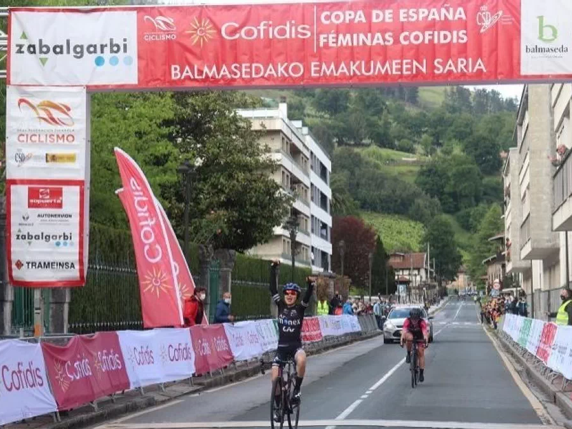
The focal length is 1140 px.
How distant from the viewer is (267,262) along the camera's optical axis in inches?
2015

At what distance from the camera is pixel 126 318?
3051 centimetres

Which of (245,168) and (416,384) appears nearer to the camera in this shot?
(416,384)

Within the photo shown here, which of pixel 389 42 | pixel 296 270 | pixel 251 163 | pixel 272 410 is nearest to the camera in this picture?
pixel 272 410

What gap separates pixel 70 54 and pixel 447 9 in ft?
19.7

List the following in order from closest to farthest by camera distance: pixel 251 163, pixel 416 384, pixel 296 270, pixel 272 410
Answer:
1. pixel 272 410
2. pixel 416 384
3. pixel 251 163
4. pixel 296 270

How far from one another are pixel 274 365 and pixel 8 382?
3.15 meters

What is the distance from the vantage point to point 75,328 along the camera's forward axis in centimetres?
2631

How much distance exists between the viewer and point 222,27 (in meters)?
17.9

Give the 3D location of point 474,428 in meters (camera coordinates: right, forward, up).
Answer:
(2.36, 14.34, -2.68)

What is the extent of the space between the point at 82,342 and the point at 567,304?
1230 centimetres

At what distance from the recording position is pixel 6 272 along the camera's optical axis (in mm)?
21423

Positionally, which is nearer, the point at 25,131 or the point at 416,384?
the point at 25,131

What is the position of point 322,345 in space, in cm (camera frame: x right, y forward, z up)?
(128, 3993, -457)

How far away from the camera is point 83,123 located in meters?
18.4

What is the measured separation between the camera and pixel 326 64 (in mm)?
17715

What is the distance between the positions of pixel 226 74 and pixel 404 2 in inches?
117

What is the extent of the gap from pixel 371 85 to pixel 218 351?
848cm

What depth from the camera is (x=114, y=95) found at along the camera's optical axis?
34.3 m

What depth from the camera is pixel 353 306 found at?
221 ft

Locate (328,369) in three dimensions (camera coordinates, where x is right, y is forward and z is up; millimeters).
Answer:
(1039, 27729, -3758)

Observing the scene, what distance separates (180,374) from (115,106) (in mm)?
16864

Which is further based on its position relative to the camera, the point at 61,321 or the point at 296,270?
the point at 296,270
